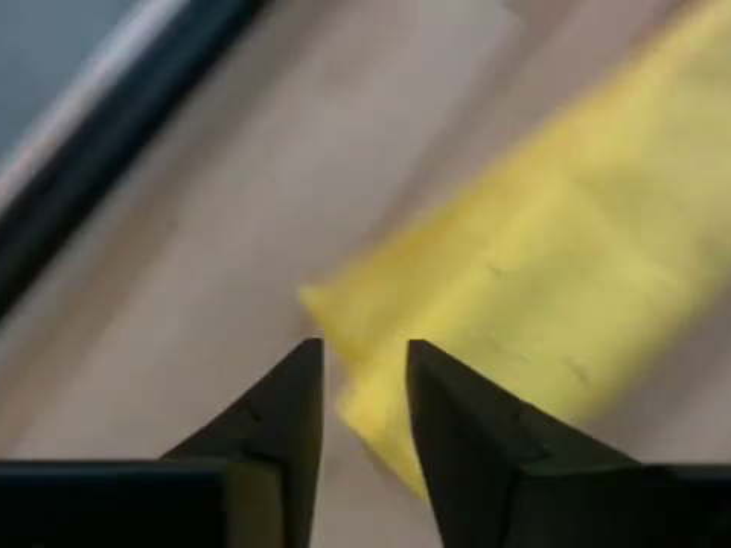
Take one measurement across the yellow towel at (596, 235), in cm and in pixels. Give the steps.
Real size: about 7.4 cm
Edges: (530, 143), (671, 340)
Apparent size = sqrt((671 - 530)^2 + (340 - 143)^2) = 242 px
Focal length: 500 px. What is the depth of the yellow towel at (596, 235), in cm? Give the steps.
Depth = focal length * real size / apparent size = 500 * 7.4 / 242 = 15.3 cm
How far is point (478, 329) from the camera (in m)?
0.145
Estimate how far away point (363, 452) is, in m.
0.158
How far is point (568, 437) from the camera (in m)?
0.064
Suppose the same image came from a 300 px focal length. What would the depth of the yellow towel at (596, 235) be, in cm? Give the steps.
Depth = focal length * real size / apparent size = 300 * 7.4 / 242 = 9.2 cm
